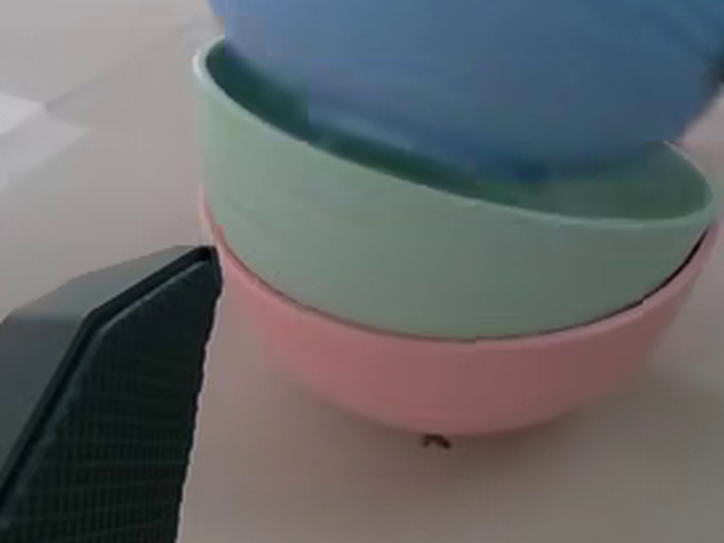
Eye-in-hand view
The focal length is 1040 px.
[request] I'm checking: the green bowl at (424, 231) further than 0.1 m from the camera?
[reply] Yes
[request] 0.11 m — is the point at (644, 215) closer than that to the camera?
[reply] No
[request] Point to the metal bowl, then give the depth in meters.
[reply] I can't tell, because I don't see any metal bowl.
